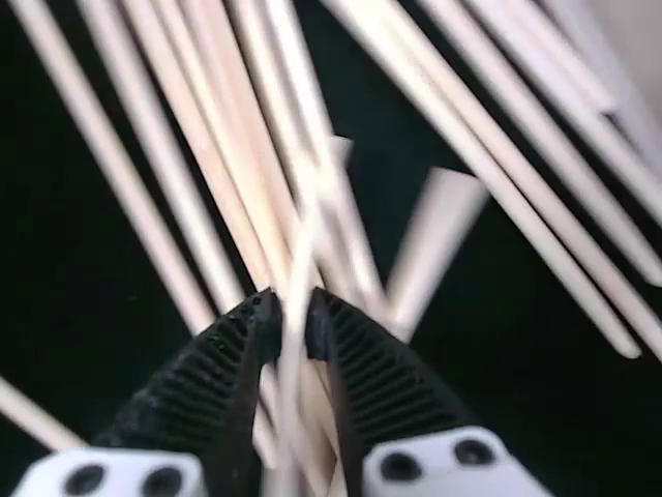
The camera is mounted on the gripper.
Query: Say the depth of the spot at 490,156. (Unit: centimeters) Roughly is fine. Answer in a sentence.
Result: In this image, the depth of the spot at 490,156 is roughly 13 cm.
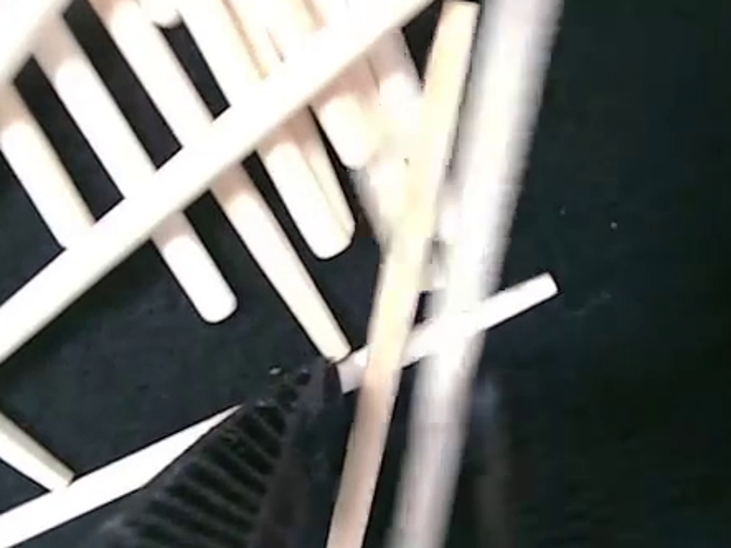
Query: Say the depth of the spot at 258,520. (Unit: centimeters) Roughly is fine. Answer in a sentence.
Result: In this image, the depth of the spot at 258,520 is roughly 10 cm.
